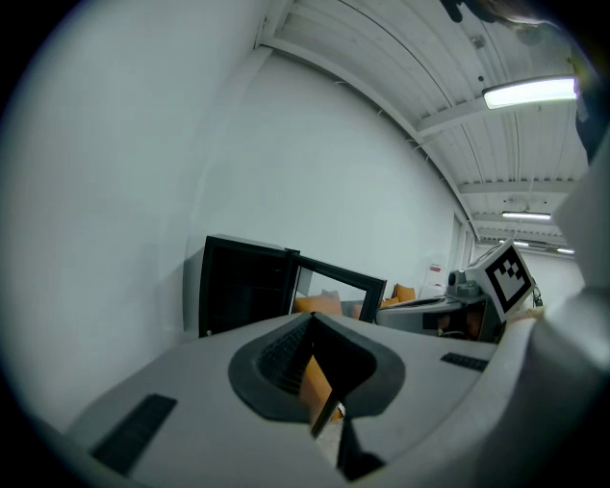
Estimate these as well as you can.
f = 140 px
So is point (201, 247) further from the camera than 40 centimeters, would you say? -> Yes
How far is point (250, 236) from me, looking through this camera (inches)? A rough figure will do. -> 35
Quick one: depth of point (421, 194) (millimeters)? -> 1626
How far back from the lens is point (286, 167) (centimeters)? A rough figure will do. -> 92
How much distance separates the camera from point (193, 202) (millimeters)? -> 695
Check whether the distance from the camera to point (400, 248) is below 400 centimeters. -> Yes
